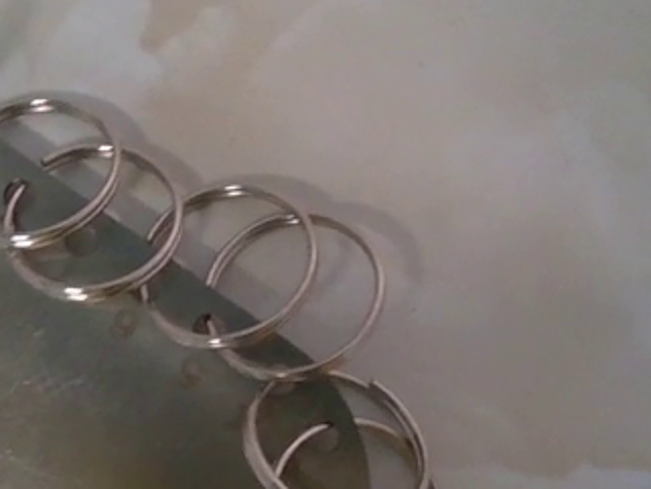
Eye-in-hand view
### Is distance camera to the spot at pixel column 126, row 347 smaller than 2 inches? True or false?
false

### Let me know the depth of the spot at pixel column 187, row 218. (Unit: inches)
4.1

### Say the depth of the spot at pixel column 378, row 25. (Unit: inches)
4.3

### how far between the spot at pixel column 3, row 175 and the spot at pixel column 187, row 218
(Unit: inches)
1.0

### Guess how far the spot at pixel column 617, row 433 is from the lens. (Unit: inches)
4.0

